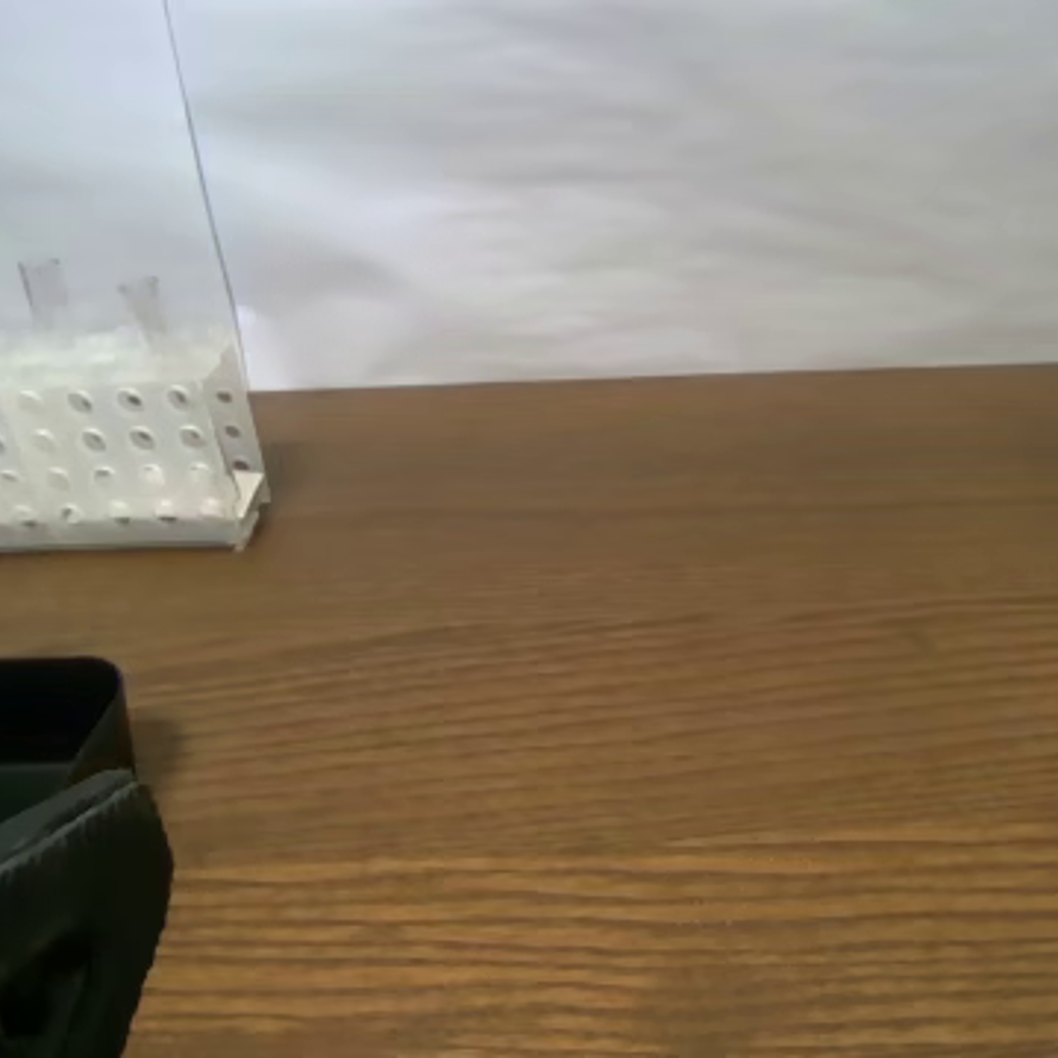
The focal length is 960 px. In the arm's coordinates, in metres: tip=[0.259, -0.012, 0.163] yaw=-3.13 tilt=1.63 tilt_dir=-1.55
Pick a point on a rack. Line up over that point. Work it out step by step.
Rack: at (39, 445)
Where the gripper would land: below the image
Error right in the image: about -0.293 m
Error up in the image: about 0.303 m
Image right, in the arm's axes = (cos(yaw), sin(yaw)) = (cos(-3.13), sin(-3.13)) = (-1.000, -0.012)
Image up, in the arm's axes = (-sin(yaw), cos(yaw)) = (0.012, -1.000)
Move = error right * image right + error up * image up = -0.293 * (-1.000, -0.012) + 0.303 * (0.012, -1.000) = (0.297, -0.299) m
New position = tip + move = (0.259, -0.012) + (0.297, -0.299) = (0.556, -0.311) m
Length of the move = sqrt(0.297^2 + (-0.299)^2) = 0.421 m
Lined up already (within 0.02 m)? 0.421 >= 0.02, so no
